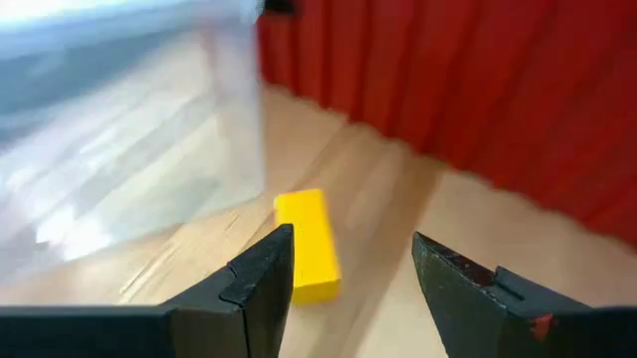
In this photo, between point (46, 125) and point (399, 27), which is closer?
point (399, 27)

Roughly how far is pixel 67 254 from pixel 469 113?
27.8 centimetres

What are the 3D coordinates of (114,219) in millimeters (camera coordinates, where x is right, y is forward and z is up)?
(-145, 225, -26)

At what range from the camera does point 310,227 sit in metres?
0.189

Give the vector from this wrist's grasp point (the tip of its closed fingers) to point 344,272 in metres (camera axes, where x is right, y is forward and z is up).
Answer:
(0.005, 0.093, -0.038)

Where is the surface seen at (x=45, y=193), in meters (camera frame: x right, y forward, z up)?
(-0.205, 0.237, -0.009)

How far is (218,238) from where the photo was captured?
0.217 meters

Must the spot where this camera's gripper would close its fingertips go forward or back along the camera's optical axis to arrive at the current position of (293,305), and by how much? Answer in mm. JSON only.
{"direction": "forward", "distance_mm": 80}

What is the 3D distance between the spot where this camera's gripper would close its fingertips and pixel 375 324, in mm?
99

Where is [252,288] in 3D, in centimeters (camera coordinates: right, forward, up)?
(-1.4, 6.6, -2.2)

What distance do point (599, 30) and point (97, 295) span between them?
297 millimetres

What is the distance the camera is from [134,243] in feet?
0.700

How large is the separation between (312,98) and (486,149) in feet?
0.499

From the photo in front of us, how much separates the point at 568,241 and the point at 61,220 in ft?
1.151

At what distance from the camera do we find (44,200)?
9.17 inches

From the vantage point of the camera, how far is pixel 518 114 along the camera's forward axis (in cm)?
19.2

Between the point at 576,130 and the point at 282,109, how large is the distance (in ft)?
0.716

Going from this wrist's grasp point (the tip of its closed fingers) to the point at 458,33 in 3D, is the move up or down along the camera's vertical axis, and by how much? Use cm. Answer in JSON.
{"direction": "up", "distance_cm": 10.2}

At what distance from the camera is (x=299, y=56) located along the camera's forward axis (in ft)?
0.875

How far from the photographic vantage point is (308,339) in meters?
0.178

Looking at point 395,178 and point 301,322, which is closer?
point 301,322

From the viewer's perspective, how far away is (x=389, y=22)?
20.0 centimetres

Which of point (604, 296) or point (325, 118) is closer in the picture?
point (604, 296)

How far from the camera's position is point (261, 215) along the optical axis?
22.8cm

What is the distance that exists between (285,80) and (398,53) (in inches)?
4.69
